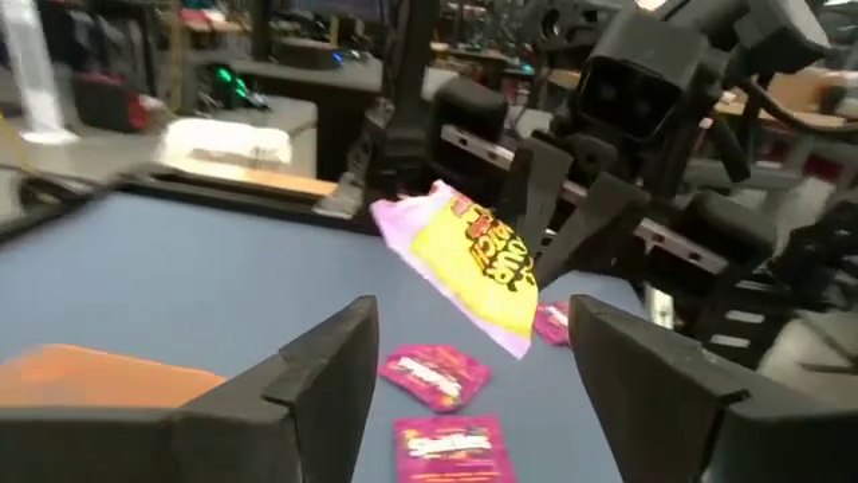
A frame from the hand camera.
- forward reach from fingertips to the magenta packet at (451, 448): 14.5 cm
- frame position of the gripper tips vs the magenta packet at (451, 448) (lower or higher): higher
